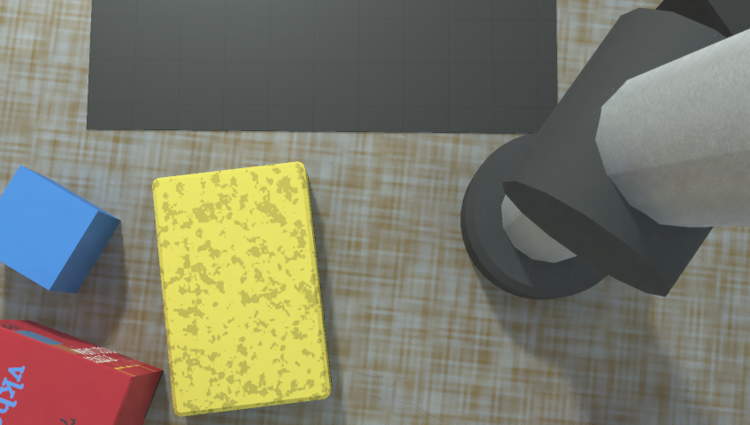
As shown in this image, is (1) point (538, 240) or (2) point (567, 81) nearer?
(1) point (538, 240)

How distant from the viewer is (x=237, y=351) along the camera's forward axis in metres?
0.47

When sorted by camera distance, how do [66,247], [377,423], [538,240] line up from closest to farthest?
[538,240]
[66,247]
[377,423]

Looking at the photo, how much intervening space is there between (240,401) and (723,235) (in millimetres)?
256

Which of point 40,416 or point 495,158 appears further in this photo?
point 495,158

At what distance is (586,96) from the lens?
0.976 ft

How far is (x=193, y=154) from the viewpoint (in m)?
0.51

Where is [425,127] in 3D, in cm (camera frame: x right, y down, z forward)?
(2.6, -4.3, 51.3)

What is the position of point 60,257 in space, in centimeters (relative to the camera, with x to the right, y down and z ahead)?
(-14.6, 2.1, 46.2)

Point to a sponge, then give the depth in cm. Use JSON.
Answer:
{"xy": [241, 289], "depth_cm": 47.5}

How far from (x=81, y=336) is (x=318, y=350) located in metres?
0.12

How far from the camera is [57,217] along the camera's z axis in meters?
0.46

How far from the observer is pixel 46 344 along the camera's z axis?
0.44m

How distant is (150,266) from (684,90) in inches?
13.15

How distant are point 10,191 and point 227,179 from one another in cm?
10.1

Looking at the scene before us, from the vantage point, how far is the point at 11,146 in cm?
51.2

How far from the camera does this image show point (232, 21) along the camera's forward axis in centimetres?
51.9

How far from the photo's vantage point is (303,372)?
1.544 feet
